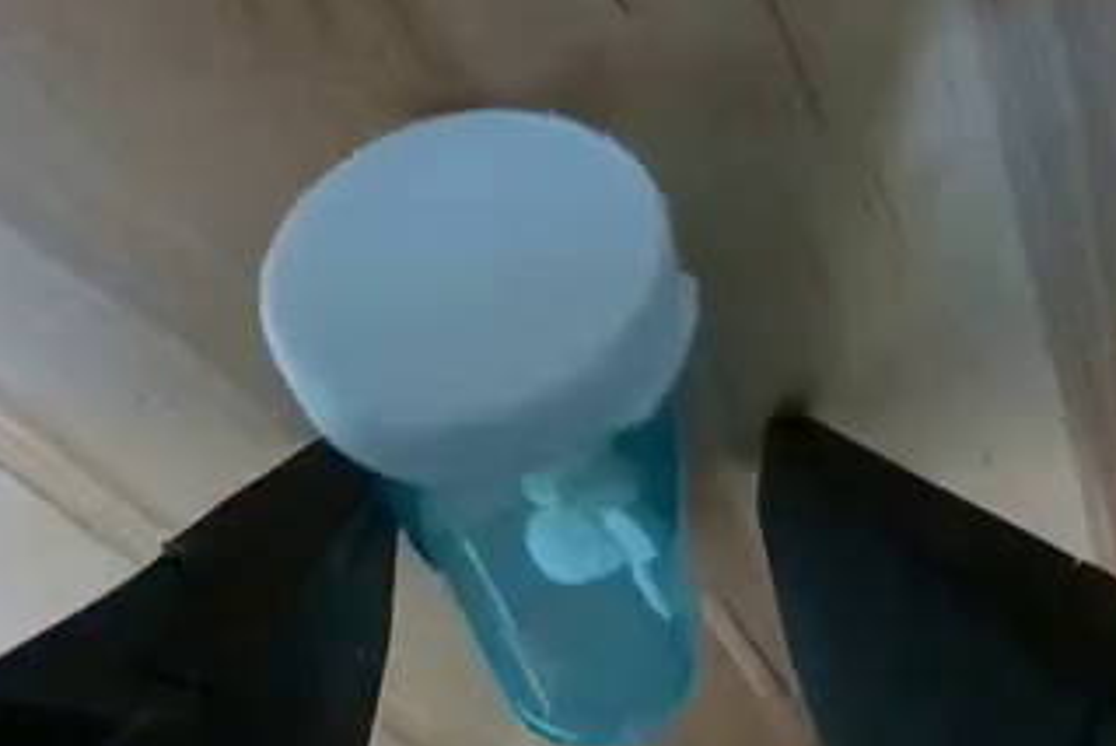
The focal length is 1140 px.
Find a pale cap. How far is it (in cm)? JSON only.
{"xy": [491, 316], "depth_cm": 7.9}
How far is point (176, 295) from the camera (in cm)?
10.2
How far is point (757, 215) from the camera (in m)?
0.09
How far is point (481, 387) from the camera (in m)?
0.08
